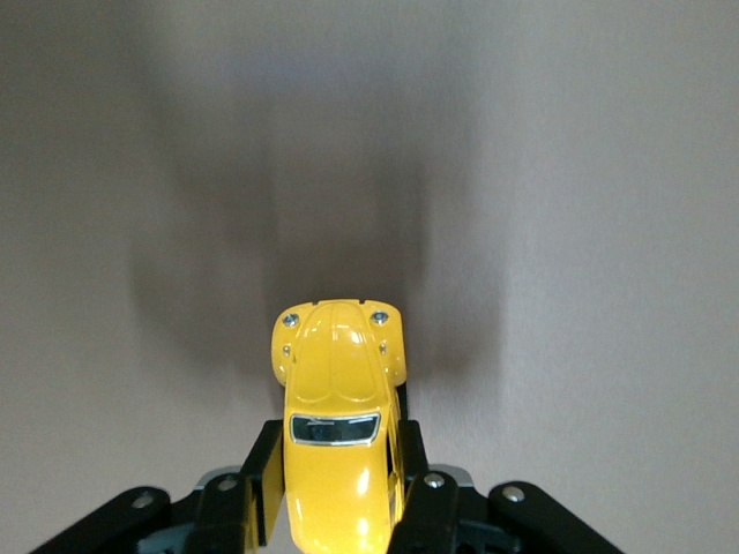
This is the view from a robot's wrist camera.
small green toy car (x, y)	No small green toy car in this image
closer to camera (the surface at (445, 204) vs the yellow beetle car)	yellow beetle car
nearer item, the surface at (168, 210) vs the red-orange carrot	Not in the image
